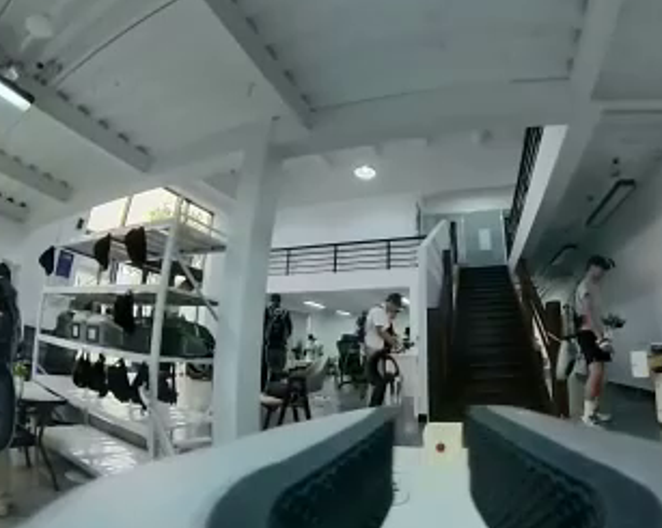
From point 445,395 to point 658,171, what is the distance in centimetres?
351.9

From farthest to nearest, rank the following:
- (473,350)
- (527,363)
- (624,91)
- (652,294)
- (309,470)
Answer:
1. (473,350)
2. (527,363)
3. (652,294)
4. (624,91)
5. (309,470)

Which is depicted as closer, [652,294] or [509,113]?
[509,113]

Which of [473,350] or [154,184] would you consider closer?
[154,184]

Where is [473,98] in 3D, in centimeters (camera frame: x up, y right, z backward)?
(115.9, 92.7, -192.1)

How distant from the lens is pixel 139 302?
2130 millimetres

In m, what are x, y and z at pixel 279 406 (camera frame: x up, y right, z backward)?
(-1.014, -0.400, -2.315)

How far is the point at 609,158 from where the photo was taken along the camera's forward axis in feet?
7.57

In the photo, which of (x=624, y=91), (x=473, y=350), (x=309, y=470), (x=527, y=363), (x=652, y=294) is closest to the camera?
(x=309, y=470)

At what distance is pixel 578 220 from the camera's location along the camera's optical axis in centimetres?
357.1

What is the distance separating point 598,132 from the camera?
2032mm

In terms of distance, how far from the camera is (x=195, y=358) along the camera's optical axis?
2.15m

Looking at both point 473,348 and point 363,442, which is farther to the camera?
point 473,348

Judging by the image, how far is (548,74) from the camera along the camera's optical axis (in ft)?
5.41

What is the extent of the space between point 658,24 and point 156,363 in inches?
141.46

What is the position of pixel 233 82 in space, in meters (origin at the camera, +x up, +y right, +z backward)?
(1.299, -0.765, -2.254)

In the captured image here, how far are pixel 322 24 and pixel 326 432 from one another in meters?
2.17

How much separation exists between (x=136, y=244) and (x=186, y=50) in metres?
1.31

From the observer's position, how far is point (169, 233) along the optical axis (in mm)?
2045

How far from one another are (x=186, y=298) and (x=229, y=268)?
0.36m

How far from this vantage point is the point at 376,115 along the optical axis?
2230mm

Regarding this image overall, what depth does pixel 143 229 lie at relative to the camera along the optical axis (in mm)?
2154

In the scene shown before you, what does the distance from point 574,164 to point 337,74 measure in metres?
2.16
